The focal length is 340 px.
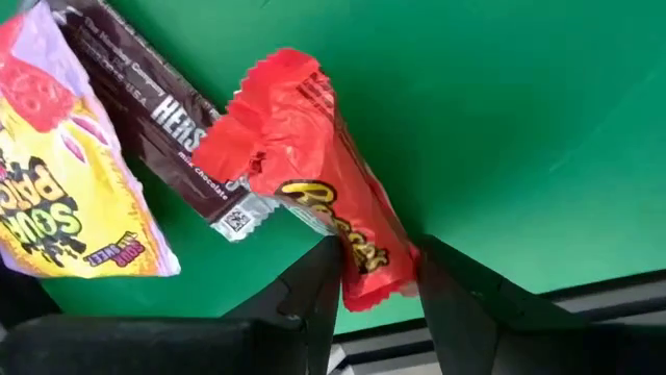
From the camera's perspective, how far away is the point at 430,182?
0.105 m

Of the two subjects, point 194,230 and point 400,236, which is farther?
point 194,230

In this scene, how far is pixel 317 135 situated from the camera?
0.077 meters

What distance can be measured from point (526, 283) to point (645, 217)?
0.040 meters

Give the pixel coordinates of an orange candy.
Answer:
(317, 172)

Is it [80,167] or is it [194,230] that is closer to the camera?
[80,167]

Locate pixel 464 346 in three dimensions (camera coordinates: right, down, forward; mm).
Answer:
(27, 32, 70)

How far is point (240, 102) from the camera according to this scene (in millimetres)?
79

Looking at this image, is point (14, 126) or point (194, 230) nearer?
point (14, 126)

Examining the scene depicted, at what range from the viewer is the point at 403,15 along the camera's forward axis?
0.087 m

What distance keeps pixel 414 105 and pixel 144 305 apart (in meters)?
0.130

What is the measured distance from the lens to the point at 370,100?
97mm

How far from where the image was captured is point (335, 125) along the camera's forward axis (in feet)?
0.259

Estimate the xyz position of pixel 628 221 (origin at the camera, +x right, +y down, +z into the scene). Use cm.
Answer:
(9.1, 0.9, 10.4)

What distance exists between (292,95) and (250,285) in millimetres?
80

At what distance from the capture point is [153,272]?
11.1 cm

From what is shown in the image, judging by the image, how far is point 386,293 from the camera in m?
0.098

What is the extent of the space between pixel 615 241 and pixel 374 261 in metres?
0.080
